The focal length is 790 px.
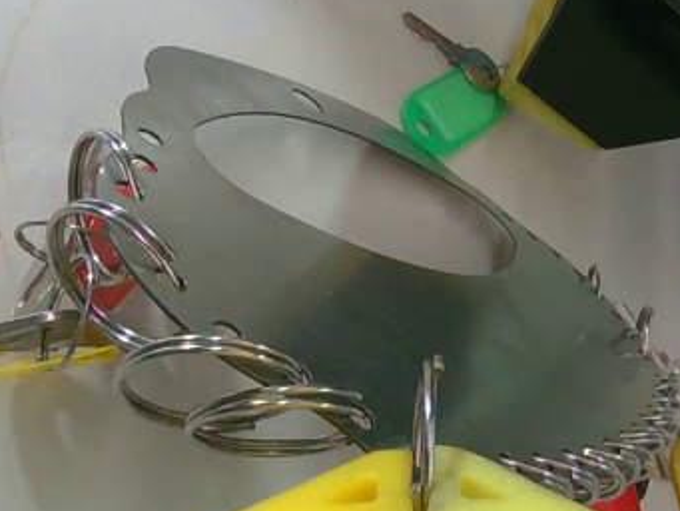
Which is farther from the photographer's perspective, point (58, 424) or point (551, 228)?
point (551, 228)

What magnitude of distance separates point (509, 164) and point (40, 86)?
5.69 inches

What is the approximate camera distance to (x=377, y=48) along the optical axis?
0.235 meters

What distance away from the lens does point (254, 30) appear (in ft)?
0.695

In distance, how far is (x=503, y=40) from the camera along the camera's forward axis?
0.269 metres

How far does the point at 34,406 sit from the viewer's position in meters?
0.159

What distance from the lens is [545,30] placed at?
199 mm

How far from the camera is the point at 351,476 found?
84 mm

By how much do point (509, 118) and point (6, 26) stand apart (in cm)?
15.6

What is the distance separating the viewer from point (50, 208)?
0.171m

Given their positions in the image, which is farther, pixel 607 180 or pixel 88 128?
pixel 607 180

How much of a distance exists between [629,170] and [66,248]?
221mm

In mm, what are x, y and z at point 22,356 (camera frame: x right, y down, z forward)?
(-62, 19, 160)

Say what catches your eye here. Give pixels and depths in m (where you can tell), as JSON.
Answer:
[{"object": "green-tagged key", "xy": [453, 108], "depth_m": 0.241}, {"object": "keyring", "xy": [371, 310]}]

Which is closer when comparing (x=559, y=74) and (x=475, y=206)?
(x=559, y=74)

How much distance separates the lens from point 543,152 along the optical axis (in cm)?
26.6

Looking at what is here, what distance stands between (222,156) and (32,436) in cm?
7.5

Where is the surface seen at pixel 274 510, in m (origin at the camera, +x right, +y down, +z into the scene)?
(-0.006, 0.024, 0.078)
